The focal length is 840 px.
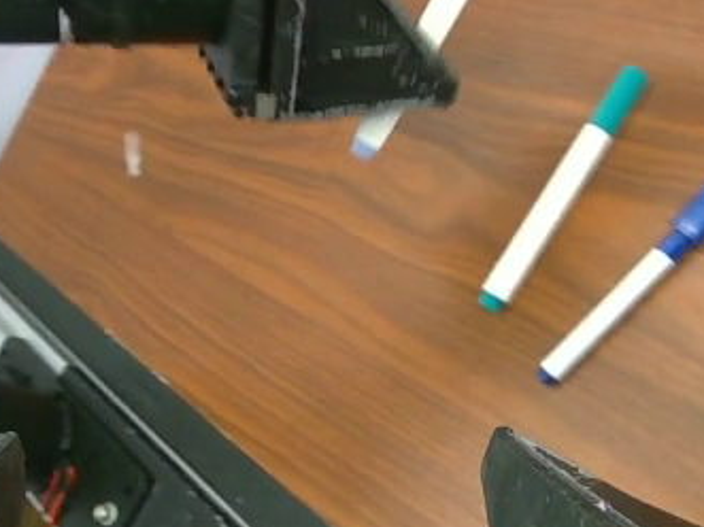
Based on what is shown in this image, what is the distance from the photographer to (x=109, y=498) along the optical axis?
485mm

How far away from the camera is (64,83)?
26.78 inches

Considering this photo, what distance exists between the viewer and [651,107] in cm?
39.1

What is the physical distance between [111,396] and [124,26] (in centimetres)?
30.1

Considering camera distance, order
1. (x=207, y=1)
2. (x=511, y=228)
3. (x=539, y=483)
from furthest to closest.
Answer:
(x=511, y=228) > (x=207, y=1) > (x=539, y=483)

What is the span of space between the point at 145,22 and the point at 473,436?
0.740 feet

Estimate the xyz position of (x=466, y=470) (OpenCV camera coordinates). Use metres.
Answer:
(0.052, 0.094, 0.380)

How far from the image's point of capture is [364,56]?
0.335 meters

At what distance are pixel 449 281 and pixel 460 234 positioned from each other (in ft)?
0.079

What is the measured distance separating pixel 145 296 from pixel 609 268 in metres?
0.297

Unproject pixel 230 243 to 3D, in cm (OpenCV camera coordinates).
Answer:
(-7.5, -1.2, 51.2)

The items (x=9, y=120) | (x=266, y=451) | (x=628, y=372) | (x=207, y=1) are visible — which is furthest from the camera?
(x=9, y=120)

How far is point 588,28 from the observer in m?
0.423

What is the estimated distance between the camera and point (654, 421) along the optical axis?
1.129 ft

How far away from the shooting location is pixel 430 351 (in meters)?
0.411

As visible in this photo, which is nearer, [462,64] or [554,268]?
[554,268]

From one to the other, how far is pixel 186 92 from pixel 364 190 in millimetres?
186

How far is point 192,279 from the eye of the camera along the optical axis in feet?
1.709

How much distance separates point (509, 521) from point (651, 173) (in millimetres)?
280

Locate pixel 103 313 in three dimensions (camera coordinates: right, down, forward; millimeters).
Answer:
(-171, 34, 561)

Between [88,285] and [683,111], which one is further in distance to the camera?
[88,285]

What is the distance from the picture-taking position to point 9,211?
2.202ft

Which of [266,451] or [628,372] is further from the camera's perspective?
[266,451]
